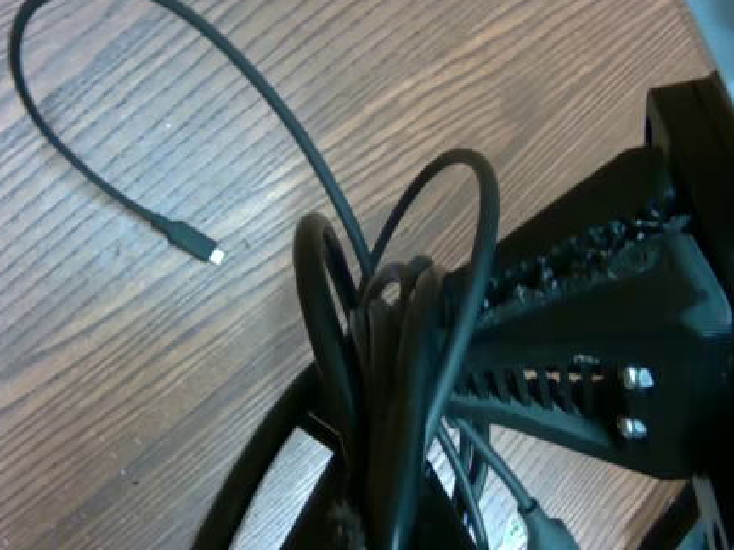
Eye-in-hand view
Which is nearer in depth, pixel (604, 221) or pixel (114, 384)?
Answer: pixel (604, 221)
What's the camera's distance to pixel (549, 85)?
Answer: 38.2 cm
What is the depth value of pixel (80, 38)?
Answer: 28.9 cm
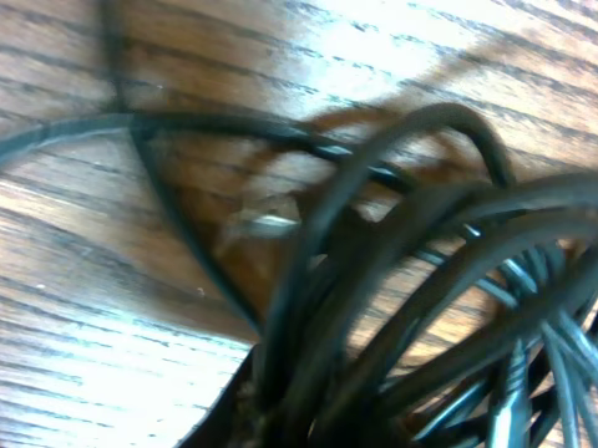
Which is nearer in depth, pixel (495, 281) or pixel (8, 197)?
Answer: pixel (8, 197)
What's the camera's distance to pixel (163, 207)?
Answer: 9.0 cm
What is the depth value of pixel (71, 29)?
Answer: 7.8 cm
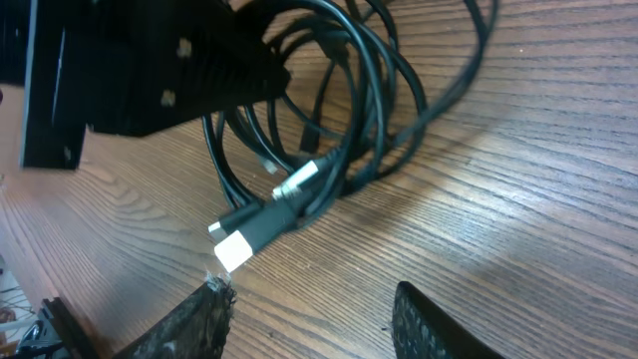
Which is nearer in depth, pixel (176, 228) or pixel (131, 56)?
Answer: pixel (131, 56)
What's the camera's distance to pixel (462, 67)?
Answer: 21.6 cm
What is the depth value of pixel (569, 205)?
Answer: 17.5 cm
